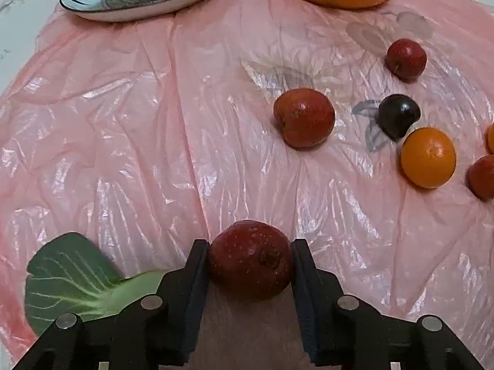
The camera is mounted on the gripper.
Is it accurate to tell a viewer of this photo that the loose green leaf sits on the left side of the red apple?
Yes

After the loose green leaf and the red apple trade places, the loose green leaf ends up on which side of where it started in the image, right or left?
Right

